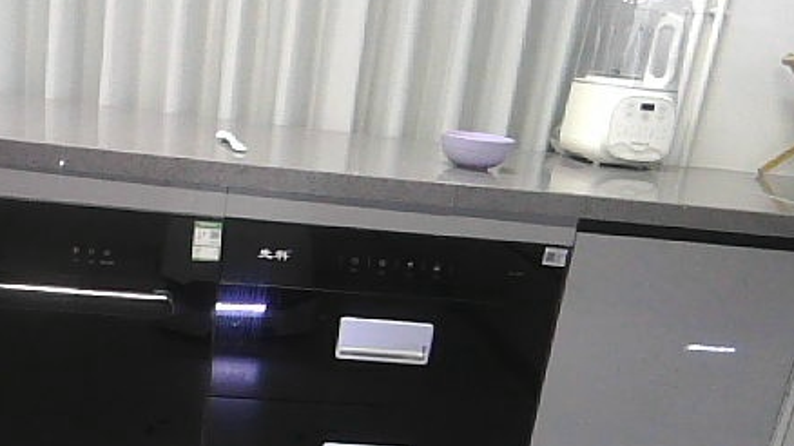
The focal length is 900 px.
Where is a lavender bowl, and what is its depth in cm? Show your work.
Pixel: (477, 147)
Edges: (443, 148), (510, 155)
Span in the image = sqrt((510 - 443)**2 + (155 - 148)**2) = 67 px
True span ~ 11.6 cm
Distance = focal length * true span / span in the image = 900 * 11.6 / 67 = 155.8 cm
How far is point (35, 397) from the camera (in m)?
1.47
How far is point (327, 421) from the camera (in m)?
1.55
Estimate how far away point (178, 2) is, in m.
1.88
